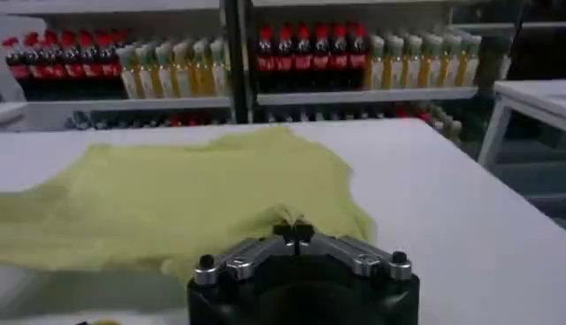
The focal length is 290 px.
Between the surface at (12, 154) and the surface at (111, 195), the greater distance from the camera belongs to the surface at (12, 154).
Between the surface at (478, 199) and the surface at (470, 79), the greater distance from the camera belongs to the surface at (470, 79).
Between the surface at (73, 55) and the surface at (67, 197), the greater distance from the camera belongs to the surface at (73, 55).
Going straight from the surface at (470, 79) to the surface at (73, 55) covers 62.0 inches.
